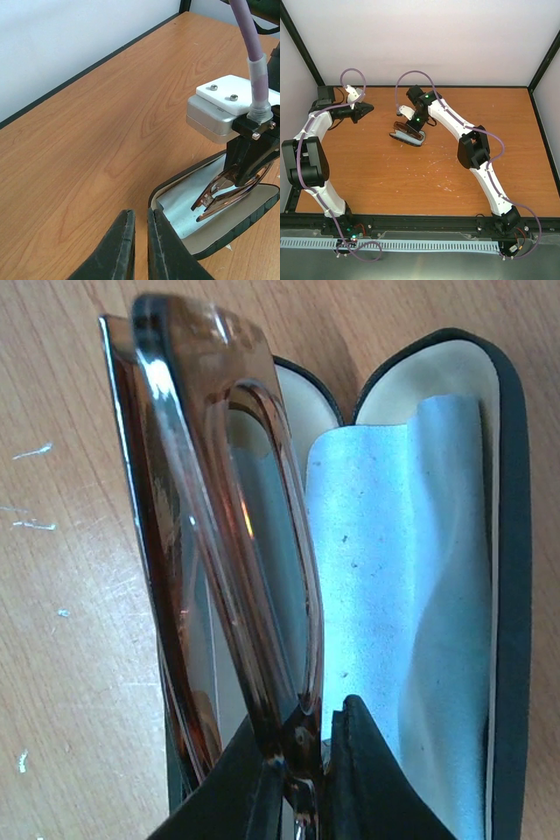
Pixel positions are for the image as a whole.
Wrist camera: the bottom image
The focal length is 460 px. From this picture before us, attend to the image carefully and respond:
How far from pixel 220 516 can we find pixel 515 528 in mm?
71

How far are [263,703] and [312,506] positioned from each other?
88 millimetres

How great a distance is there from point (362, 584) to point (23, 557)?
14.2cm

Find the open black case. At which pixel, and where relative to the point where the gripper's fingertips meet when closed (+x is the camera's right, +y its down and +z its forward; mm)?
(508, 513), offset (46, -43, 5)

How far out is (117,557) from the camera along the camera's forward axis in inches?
7.19

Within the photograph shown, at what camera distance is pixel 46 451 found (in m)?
0.188

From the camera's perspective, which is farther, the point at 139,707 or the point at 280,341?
the point at 139,707

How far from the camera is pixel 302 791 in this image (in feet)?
0.250

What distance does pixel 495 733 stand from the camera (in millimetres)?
103

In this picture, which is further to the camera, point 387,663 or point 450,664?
point 387,663

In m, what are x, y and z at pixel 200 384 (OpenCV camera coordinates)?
(-0.012, -0.026, 0.067)

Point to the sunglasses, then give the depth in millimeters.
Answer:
(233,537), 69 millimeters

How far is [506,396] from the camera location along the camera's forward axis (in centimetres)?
10.0

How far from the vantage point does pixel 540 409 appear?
0.142 m

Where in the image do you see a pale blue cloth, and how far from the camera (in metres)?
[406, 572], 0.144 metres

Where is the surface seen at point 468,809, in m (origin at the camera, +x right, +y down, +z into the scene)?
(0.046, 0.061, 0.109)

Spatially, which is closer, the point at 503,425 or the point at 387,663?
the point at 503,425

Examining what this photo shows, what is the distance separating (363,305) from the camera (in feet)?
0.505

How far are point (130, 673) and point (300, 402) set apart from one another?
123 millimetres

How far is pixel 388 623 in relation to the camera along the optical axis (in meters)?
0.145
